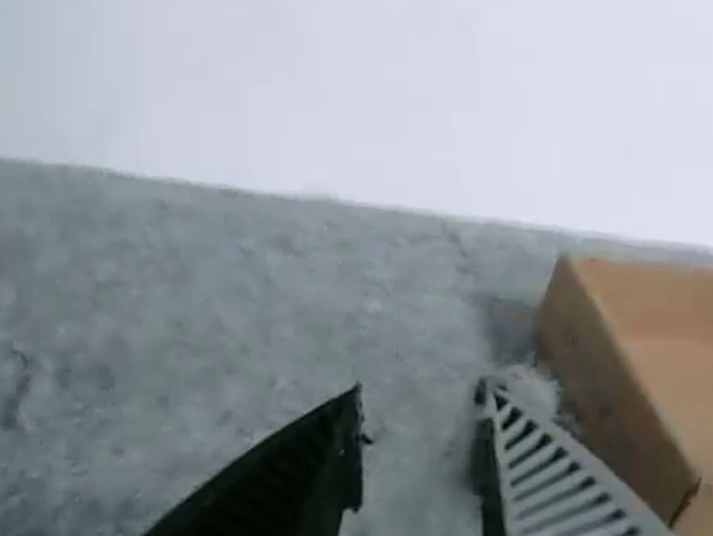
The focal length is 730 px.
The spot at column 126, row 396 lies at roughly 31.2 centimeters from the camera.
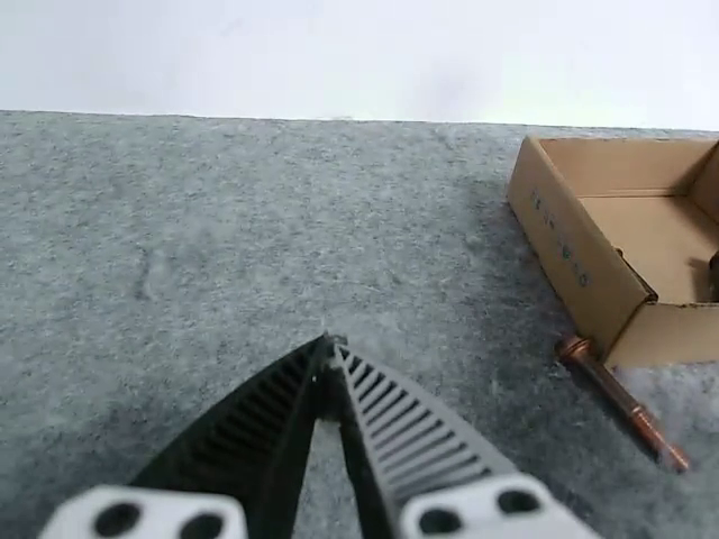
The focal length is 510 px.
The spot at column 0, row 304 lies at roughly 27.2 centimeters from the camera.
